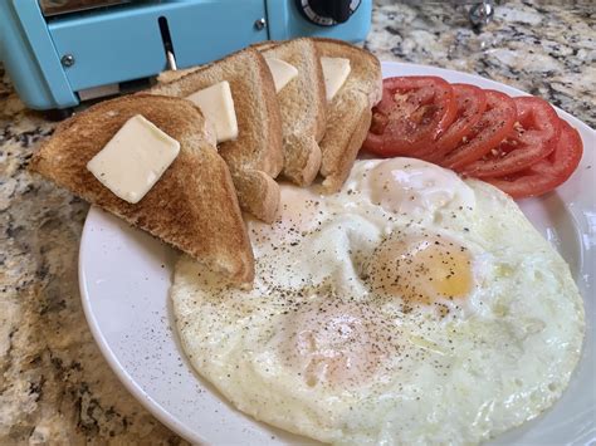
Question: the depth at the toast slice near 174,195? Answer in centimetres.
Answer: 45.6 cm.

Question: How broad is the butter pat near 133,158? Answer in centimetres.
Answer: 3.0 cm.

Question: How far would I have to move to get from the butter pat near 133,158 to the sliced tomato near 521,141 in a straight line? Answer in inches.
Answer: 7.7 in.

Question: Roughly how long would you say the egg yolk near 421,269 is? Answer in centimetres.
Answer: 4.8 cm.

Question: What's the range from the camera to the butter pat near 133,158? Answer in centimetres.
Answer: 45.3 cm.

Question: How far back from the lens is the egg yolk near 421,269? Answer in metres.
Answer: 0.435 m.

